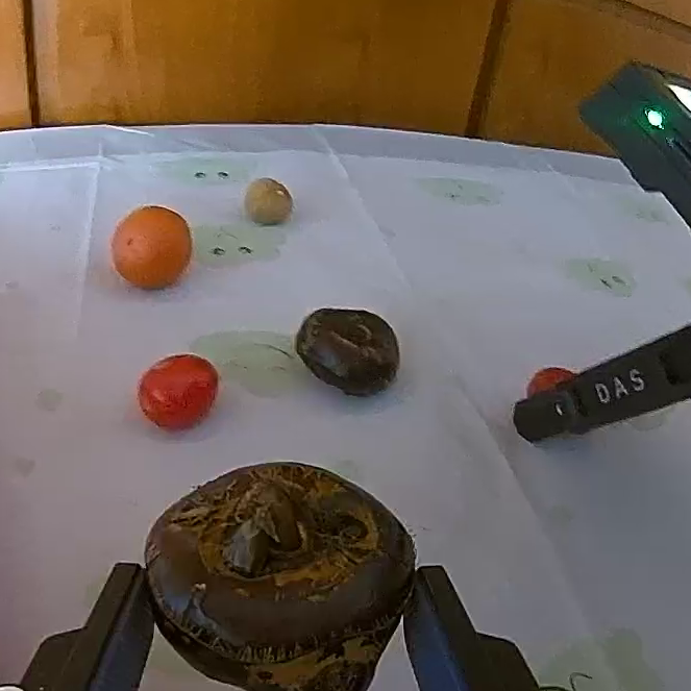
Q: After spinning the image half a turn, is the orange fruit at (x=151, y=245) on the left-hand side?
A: no
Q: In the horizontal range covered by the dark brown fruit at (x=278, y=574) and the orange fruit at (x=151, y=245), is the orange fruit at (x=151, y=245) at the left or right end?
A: left
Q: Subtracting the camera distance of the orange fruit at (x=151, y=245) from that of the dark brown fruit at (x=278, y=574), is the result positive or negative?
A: negative
